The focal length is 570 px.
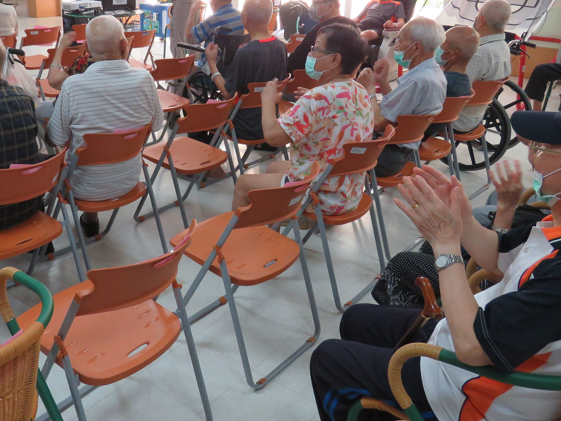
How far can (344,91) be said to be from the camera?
2.56 m

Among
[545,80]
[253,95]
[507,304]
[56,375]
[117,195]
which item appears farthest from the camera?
[545,80]

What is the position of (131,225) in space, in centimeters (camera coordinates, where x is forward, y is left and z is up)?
(348, 93, -9)

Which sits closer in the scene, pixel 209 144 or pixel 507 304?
pixel 507 304

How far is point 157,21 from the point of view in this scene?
8.90 m

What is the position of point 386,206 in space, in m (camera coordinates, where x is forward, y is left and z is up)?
(4.01, -0.71, 0.04)

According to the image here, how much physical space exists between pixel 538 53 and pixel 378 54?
3015mm

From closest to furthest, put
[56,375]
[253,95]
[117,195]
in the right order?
[56,375] → [117,195] → [253,95]

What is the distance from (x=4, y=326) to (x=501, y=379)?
6.87 feet

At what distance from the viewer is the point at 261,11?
370cm

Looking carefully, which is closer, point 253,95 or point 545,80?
point 253,95

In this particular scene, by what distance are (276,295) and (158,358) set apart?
2.95 feet

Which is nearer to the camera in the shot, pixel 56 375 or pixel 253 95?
pixel 56 375

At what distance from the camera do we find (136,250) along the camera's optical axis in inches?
126

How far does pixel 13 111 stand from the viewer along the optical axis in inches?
91.8

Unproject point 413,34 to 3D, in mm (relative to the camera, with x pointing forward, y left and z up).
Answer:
(3370, -777, 1041)

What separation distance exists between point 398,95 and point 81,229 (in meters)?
1.94

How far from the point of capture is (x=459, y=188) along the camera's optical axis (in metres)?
1.55

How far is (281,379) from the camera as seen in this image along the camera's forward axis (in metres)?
2.40

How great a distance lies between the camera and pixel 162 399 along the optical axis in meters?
2.23

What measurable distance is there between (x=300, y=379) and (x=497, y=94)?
10.4 ft

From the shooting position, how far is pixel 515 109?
6.30 meters

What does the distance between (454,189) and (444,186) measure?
0.12 ft
